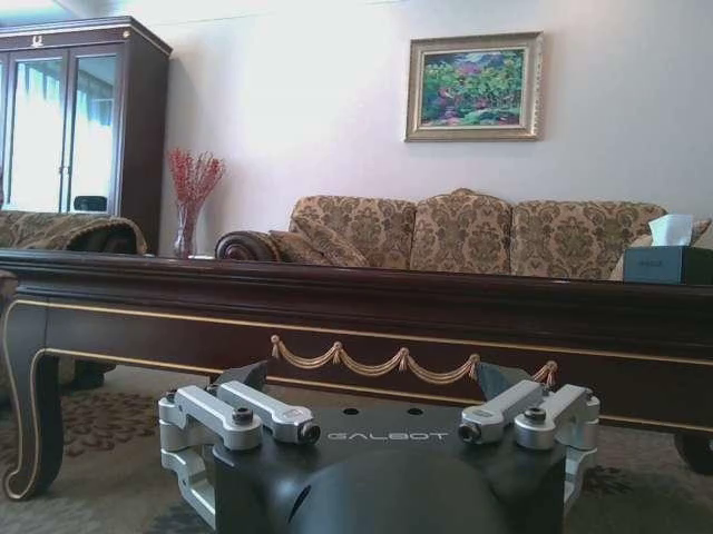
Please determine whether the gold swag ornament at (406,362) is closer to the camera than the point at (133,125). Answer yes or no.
Yes.
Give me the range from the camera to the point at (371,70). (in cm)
That's 279 centimetres.
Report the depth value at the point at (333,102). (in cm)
That's 285 centimetres.
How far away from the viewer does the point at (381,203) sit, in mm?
Estimated at 2495 millimetres.
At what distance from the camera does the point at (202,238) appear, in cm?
It's roughly 304 centimetres from the lens.
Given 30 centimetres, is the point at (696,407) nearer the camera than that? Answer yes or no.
No.
